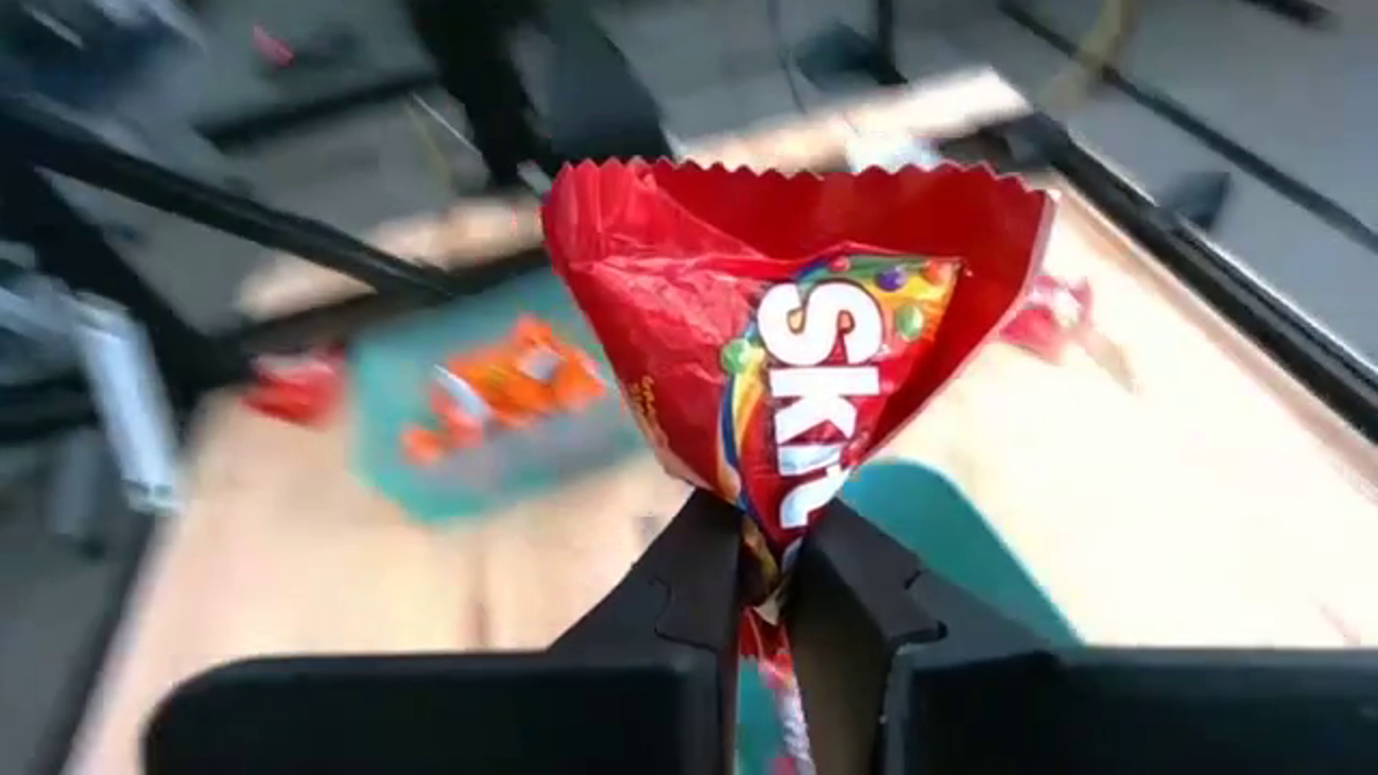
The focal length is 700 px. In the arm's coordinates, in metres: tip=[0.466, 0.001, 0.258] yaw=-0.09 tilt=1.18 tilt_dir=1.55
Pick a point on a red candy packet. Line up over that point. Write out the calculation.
Red candy packet: at (797, 323)
Where the gripper would land: (770, 505)
Gap right in the image ≈ 0.007 m
Gap up in the image ≈ 0.007 m
Image right, in the arm's axes = (cos(yaw), sin(yaw)) = (cos(-0.09), sin(-0.09)) = (0.996, -0.090)
Image up, in the arm's axes = (-sin(yaw), cos(yaw)) = (0.090, 0.996)
Move = gap right * image right + gap up * image up = 0.007 * (0.996, -0.090) + 0.007 * (0.090, 0.996) = (0.008, 0.006) m
New position = tip + move = (0.466, 0.001) + (0.008, 0.006) = (0.474, 0.007) m
Length of the move = sqrt(0.008^2 + 0.006^2) = 0.010 m
Lined up already (within 0.02 m)? 0.010 < 0.02, so yes
